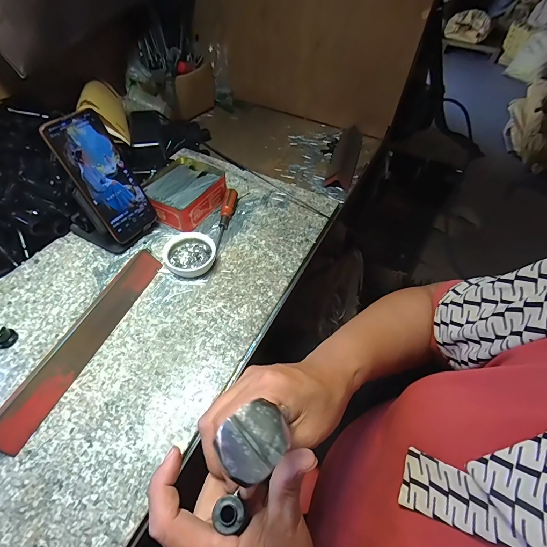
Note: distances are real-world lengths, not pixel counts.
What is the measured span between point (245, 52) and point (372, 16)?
0.340 metres

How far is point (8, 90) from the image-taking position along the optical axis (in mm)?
544

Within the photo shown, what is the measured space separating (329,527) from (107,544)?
0.210 metres

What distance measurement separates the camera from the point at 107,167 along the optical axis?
1.409ft

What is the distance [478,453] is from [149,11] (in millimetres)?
876

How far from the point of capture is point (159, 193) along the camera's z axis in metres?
0.510

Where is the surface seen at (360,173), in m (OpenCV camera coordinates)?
(0.188, -0.218, 0.680)

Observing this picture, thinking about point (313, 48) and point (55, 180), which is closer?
point (55, 180)

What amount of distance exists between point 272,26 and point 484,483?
92.0cm

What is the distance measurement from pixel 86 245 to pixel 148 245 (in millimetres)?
94

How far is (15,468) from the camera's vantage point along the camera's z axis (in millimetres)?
296

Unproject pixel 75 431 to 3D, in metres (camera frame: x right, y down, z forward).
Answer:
(-0.203, 0.162, 0.318)

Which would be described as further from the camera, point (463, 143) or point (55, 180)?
point (463, 143)

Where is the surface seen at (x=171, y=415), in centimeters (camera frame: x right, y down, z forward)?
(-10.9, 15.1, 33.2)

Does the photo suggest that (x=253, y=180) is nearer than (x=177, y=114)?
Yes

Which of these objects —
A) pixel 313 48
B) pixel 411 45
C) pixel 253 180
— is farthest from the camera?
pixel 313 48

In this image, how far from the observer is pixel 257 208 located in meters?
0.557

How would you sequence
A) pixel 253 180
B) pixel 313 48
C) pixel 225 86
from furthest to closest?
pixel 225 86
pixel 313 48
pixel 253 180

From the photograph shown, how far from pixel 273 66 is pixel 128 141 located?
19.75 inches

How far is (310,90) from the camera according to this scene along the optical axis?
877 millimetres

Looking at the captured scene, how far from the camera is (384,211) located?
1.797 meters

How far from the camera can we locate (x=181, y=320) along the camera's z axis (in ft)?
1.331

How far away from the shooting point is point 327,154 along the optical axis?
728mm
